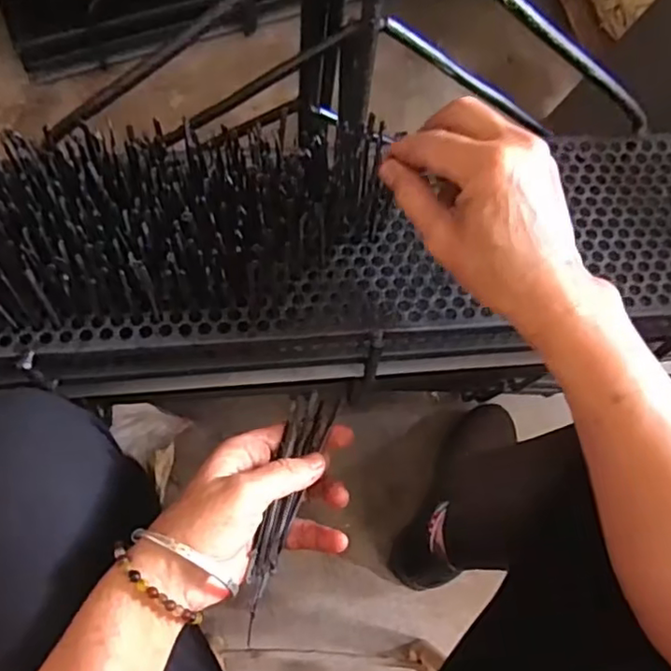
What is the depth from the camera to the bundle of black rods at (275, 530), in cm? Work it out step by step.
Edges: (341, 394), (247, 646)
Real size across the view ≈ 15.9 cm
Size in pixels = √((341 - 247)² + (646 - 394)²) = 269 px
Focal length ≈ 620 px
Depth = focal length × real size / size in pixels = 620 × 15.9 / 269 = 36.6 cm
